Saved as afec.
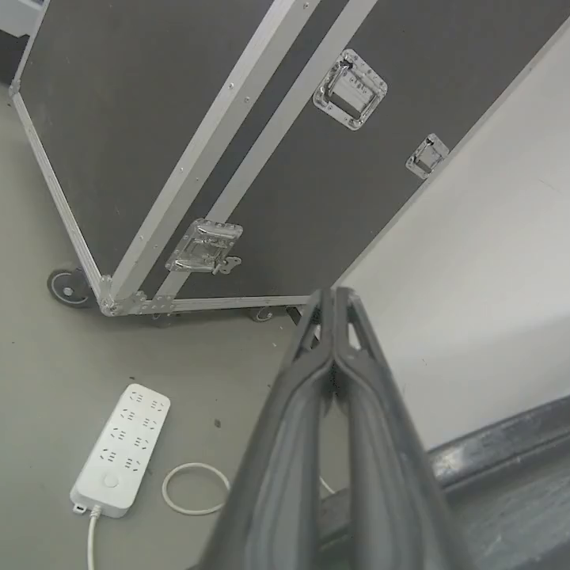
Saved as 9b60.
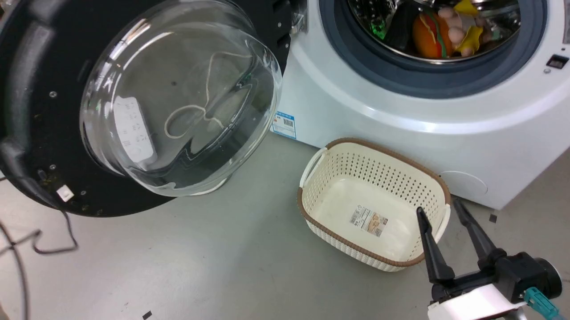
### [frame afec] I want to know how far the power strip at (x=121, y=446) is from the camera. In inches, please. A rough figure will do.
28 inches

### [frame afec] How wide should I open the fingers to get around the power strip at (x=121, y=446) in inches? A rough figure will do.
4 inches

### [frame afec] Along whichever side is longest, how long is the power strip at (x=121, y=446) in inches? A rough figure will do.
10 inches

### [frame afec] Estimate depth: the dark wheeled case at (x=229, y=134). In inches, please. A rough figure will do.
26 inches

